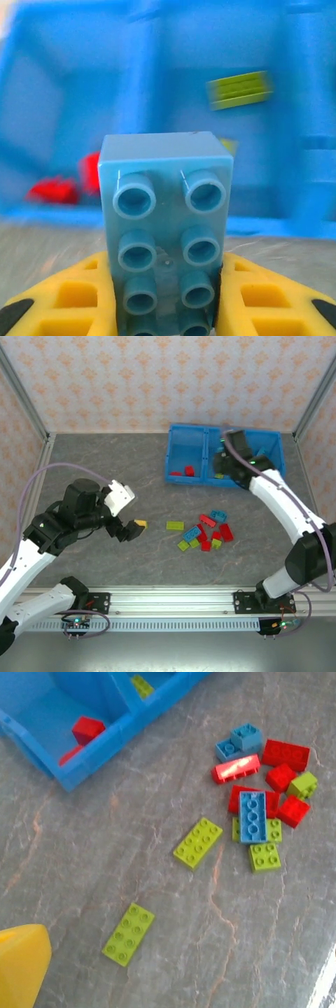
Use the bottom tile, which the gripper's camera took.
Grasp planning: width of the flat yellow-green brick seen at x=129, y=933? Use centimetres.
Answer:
About 3.3 centimetres, judging by the image.
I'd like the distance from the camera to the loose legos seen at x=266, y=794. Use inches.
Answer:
About 15.4 inches.
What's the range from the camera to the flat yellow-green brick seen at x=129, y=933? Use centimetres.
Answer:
It's about 33.2 centimetres away.
